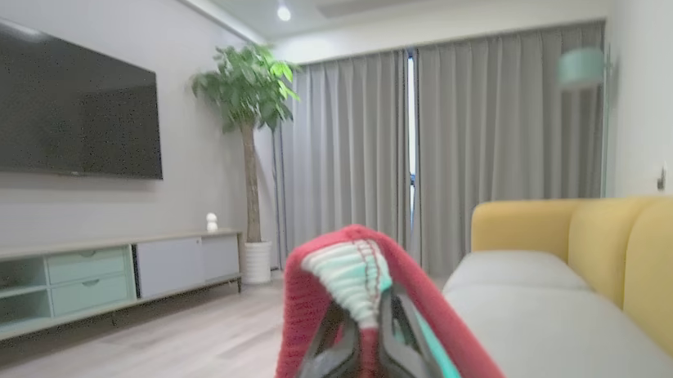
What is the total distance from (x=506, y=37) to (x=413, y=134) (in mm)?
1049

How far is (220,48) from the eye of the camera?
3.631 metres

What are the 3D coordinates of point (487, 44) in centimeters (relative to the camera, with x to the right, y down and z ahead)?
(124.4, -117.3, 347.4)

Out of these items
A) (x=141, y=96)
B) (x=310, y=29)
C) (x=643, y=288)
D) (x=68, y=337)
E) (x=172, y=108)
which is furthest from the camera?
(x=310, y=29)

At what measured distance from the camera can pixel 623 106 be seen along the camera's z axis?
2.516m

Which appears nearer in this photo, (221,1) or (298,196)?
(221,1)

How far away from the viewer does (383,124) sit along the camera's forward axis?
377.1 centimetres

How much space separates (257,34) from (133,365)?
3.286 metres

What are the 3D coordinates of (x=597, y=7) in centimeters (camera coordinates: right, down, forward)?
(193.3, -134.3, 308.9)

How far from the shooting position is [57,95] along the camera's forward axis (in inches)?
89.37

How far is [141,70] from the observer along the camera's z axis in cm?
279.0

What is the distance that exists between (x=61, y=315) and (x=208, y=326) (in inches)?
27.04

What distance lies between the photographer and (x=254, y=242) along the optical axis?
3342 millimetres

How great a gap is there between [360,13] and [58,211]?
9.182ft

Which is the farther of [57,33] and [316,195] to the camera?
[316,195]

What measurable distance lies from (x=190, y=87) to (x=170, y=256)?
4.654 ft

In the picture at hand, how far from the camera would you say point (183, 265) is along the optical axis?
8.343 feet

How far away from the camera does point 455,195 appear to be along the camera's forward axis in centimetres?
347.0

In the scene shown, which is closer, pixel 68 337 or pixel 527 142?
pixel 68 337

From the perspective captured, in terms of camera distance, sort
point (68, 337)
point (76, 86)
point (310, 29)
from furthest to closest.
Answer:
point (310, 29) → point (76, 86) → point (68, 337)

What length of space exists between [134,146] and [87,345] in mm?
1240

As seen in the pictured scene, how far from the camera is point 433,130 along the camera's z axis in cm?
359.0

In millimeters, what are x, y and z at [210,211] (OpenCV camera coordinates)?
(-999, 185, 3312)
